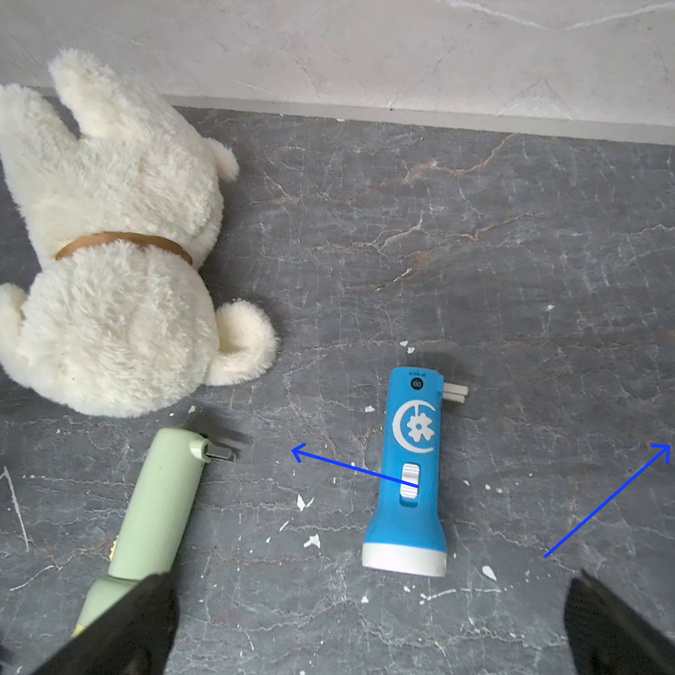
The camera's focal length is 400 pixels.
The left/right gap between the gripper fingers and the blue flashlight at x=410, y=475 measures 1.9 cm to the right.
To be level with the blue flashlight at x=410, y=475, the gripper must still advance 12.0 cm.
